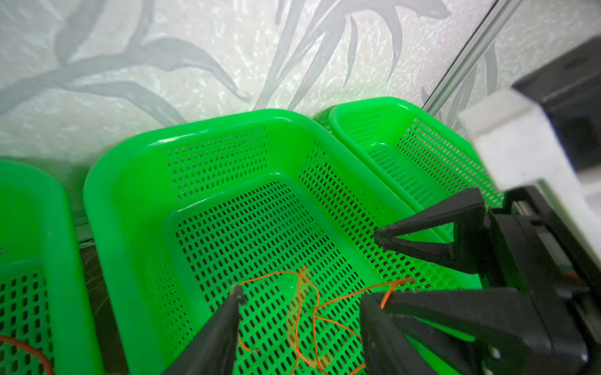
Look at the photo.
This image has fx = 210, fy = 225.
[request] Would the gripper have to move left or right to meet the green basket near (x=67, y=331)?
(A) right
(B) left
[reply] B
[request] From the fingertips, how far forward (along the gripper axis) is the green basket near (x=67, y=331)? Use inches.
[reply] 0.4 inches.
